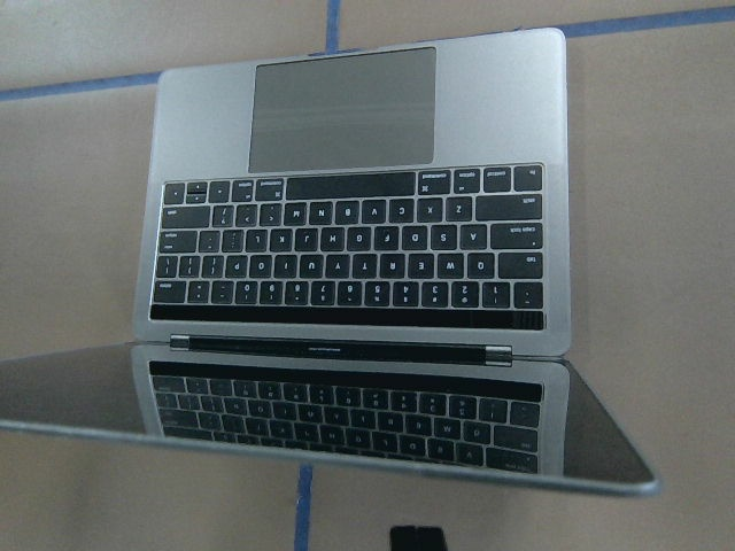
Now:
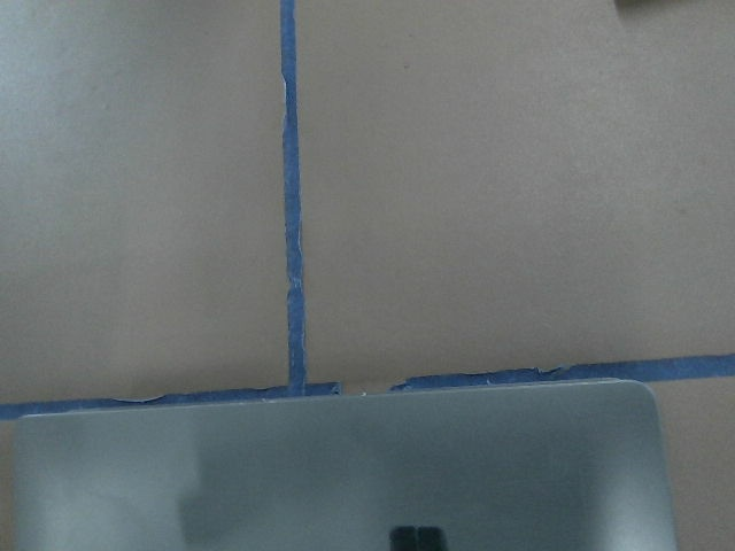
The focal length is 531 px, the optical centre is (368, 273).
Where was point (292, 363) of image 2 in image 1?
[328, 38]
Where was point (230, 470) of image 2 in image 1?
[281, 102]
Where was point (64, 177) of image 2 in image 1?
out of view
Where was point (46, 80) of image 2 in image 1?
out of view
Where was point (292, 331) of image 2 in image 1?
[330, 17]
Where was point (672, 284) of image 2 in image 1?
out of view
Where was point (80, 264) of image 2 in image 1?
out of view
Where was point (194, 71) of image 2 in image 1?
out of view
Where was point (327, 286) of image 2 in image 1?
out of view
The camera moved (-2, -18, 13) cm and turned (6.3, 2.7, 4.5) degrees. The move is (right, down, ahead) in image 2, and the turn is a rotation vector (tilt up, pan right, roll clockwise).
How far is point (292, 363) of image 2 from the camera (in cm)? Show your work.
Match in image 1: (328, 38)
Lens distortion: small
Without the rotation = (328, 38) rotated by (-6.3, -2.7, -4.5) degrees = (289, 108)
Parallax in y = 108 - 363 = -255 px
Pixels from centre = 108 - 273 = -165 px
Depth = (focal length * move down - pixels from centre * move ahead) / parallax = (531 * (-18) - (-165) * 13) / (-255) = (-9558 - (-2145)) / (-255) = -7413 / (-255) = 29.1 cm
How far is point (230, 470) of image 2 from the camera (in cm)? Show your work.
Match in image 1: (281, 102)
Lens distortion: small
Without the rotation = (281, 102) rotated by (-6.3, -2.7, -4.5) degrees = (247, 171)
Parallax in y = 171 - 470 = -299 px
Pixels from centre = 171 - 273 = -102 px
Depth = (focal length * move down - pixels from centre * move ahead) / parallax = (531 * (-18) - (-102) * 13) / (-299) = (-9558 - (-1326)) / (-299) = -8232 / (-299) = 27.5 cm
